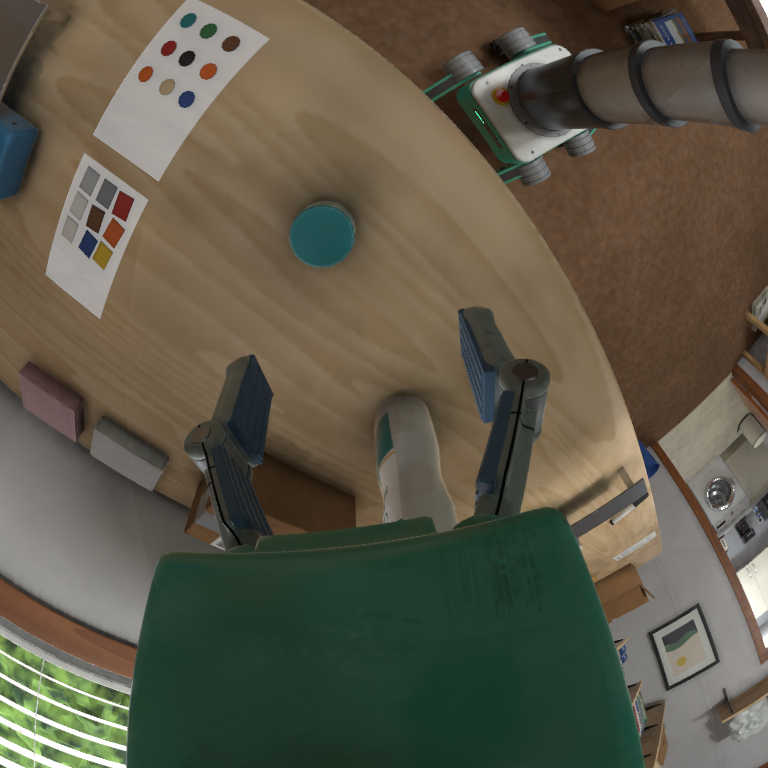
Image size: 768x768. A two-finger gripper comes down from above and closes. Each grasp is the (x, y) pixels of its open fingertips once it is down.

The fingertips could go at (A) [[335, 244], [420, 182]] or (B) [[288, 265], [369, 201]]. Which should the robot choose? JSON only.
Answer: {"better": "B", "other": "finger_hits_object"}

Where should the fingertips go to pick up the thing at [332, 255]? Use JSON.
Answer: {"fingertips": [[285, 213], [364, 246]]}

